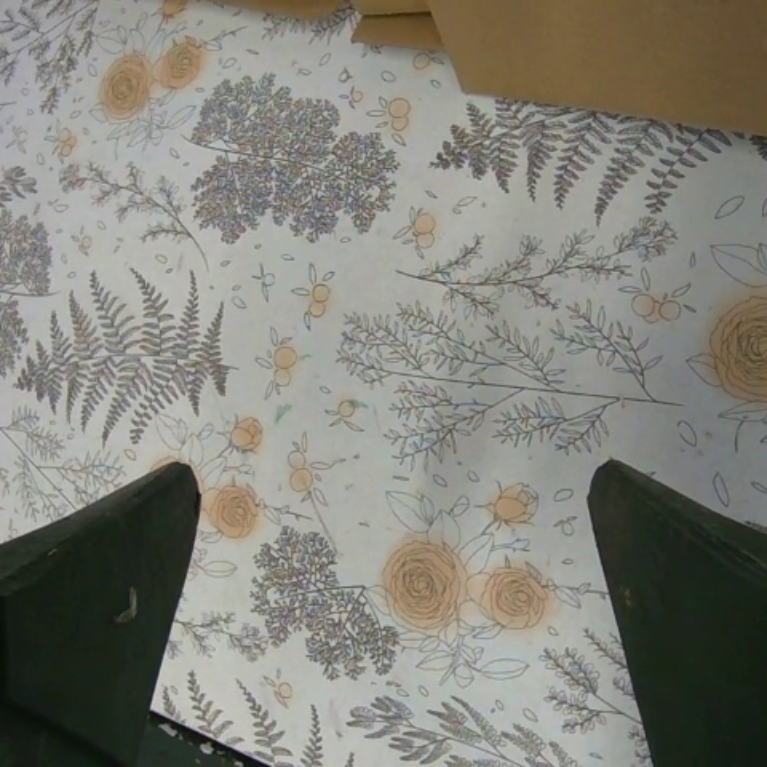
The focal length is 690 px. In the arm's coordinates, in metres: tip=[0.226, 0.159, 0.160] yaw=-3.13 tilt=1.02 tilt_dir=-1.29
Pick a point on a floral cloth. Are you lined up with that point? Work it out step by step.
Floral cloth: at (176, 238)
Going straight down, the gripper lands at: (543, 464)
Error right in the image ≈ -0.198 m
Error up in the image ≈ 0.123 m
Image right, in the arm's axes = (cos(yaw), sin(yaw)) = (cos(-3.13), sin(-3.13)) = (-1.000, -0.012)
Image up, in the arm's axes = (-sin(yaw), cos(yaw)) = (0.012, -1.000)
Move = error right × image right + error up × image up = -0.198 × (-1.000, -0.012) + 0.123 × (0.012, -1.000) = (0.199, -0.121) m
Target = tip + move = (0.226, 0.159) + (0.199, -0.121) = (0.425, 0.038) m
Length of the move = √(0.199² + (-0.121)²) = 0.233 m
Lined up (within 0.02 m)? 0.233 ≥ 0.02, so no
